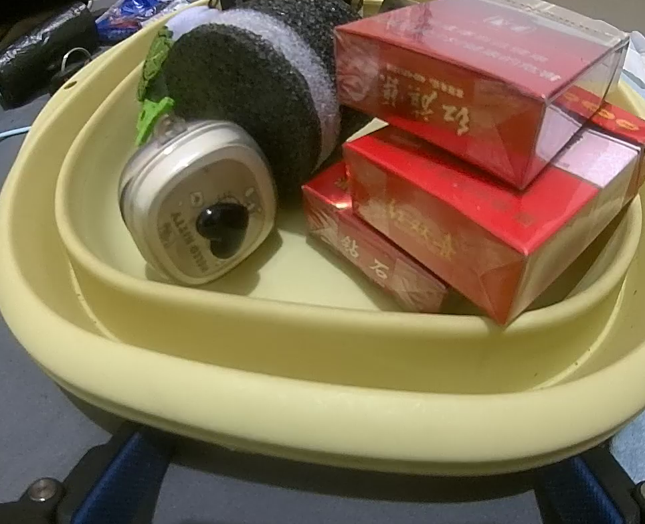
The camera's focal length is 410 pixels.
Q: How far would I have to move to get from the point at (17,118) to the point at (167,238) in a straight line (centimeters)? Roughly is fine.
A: 24 cm
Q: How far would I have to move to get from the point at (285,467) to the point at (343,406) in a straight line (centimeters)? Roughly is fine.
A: 6 cm
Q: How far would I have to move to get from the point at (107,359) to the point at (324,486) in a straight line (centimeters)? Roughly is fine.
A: 7 cm
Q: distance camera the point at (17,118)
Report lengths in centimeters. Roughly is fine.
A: 23 cm
